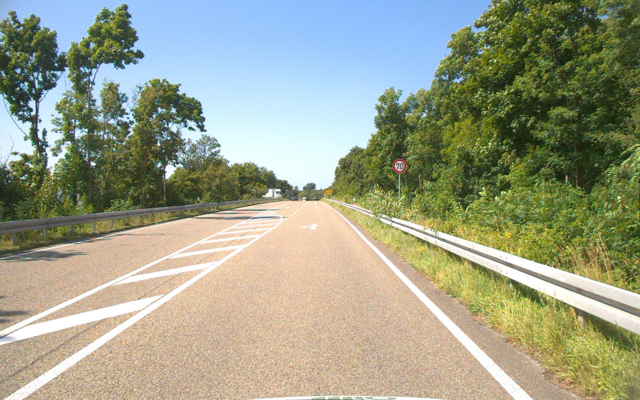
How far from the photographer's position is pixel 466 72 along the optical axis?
2282 cm

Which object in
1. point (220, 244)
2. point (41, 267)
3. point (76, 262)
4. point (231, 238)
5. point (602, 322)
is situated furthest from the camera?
point (231, 238)

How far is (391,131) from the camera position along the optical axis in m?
41.5

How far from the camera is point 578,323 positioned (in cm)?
536

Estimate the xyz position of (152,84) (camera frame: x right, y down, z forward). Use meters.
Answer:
(-16.43, -10.22, 51.21)

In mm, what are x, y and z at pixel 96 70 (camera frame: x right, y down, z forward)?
(-14105, -7395, 33164)

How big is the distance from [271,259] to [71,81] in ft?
107

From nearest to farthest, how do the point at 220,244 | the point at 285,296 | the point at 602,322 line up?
the point at 602,322
the point at 285,296
the point at 220,244

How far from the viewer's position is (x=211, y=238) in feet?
62.5

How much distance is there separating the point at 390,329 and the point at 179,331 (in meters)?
2.41

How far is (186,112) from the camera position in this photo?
51785 mm

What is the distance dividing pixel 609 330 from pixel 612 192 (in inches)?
217

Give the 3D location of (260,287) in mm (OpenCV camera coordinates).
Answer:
(-1077, 1435, 8910)

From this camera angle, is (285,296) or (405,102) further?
(405,102)

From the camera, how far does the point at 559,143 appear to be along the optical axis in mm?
18985

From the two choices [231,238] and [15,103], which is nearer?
[231,238]

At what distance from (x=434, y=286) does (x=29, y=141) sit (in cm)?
3224

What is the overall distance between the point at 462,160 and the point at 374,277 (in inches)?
568

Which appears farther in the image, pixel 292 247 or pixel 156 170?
pixel 156 170

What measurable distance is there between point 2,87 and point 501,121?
29008 millimetres

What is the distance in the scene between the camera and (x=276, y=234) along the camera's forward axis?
21112 millimetres

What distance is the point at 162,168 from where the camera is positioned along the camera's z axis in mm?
43513

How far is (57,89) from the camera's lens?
34.4 m
